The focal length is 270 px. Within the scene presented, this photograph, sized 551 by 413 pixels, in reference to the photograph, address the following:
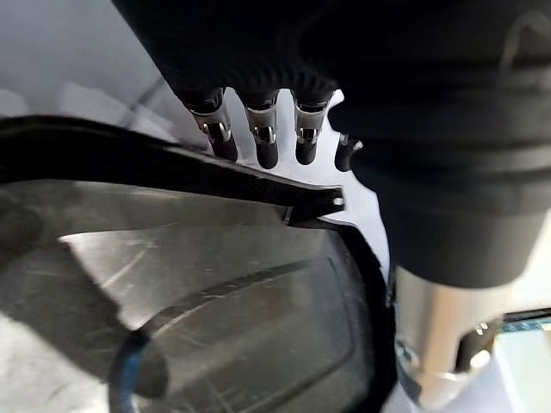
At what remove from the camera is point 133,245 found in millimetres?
110

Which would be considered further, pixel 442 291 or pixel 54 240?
pixel 54 240

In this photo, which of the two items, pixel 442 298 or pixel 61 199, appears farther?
pixel 61 199

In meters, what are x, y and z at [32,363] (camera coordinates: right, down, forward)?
(-0.078, 0.044, 0.083)

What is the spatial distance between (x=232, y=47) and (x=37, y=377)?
11.2 cm

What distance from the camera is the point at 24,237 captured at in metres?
0.091

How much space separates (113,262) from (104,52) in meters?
0.101

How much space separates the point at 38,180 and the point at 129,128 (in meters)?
0.053

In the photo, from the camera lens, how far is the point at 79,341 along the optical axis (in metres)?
0.092

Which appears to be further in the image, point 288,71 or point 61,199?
point 61,199

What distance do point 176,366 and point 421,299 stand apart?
3.70 inches

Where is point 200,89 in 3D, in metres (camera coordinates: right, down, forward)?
(-0.027, -0.043, 0.088)

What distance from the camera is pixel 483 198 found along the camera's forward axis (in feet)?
0.159

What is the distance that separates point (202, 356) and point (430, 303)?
93 mm

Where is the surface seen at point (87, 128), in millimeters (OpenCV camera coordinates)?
(-64, -31, 89)

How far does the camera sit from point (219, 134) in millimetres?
134

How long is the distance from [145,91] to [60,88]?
0.116 ft

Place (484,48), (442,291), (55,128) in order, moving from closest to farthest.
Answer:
(484,48) → (442,291) → (55,128)

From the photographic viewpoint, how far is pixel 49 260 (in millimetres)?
93

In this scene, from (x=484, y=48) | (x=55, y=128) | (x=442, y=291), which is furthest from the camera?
(x=55, y=128)

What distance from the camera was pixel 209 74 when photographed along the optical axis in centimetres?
7.6

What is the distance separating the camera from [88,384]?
0.089m

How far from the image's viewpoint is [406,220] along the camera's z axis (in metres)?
0.060
